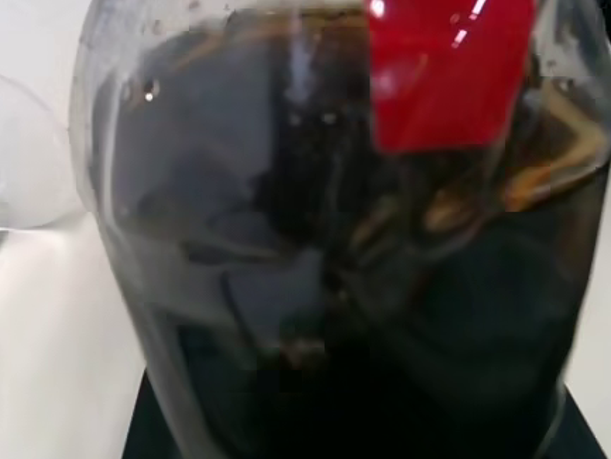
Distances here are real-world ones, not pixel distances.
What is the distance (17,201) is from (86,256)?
0.111 ft

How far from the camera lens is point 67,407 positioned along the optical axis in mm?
172

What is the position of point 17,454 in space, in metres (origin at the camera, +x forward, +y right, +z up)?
(0.161, -0.084, -0.065)

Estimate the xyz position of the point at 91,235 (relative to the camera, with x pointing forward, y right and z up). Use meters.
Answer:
(0.221, -0.086, -0.002)

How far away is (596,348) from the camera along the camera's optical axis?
0.602ft

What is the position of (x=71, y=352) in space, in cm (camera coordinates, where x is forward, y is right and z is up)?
(18.5, -7.8, -4.1)

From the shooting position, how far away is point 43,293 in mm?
202

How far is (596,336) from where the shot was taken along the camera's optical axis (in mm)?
186

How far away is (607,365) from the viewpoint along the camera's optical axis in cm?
17.9

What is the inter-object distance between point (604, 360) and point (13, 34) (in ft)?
1.245

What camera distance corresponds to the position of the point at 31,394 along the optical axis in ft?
0.572

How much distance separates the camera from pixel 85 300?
0.656ft

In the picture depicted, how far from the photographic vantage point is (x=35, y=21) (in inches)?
14.54

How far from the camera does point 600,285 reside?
0.658 feet
